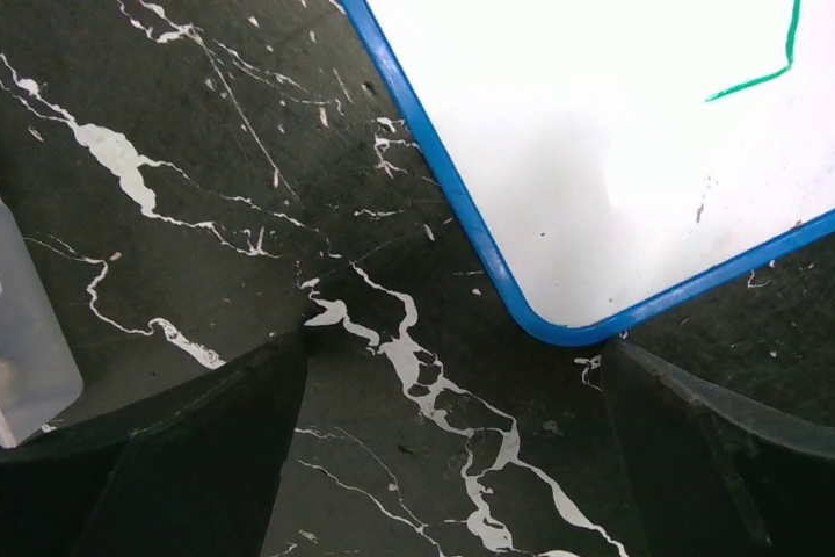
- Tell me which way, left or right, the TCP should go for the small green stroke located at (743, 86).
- Should be right.
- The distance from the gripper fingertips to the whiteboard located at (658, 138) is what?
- About 8.0 cm straight-line.
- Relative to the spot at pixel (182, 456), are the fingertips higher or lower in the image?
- The fingertips are higher in the image.
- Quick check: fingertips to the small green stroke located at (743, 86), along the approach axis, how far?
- Approximately 3.7 cm.
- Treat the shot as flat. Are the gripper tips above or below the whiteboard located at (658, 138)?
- In the shot, the gripper tips are below the whiteboard located at (658, 138).
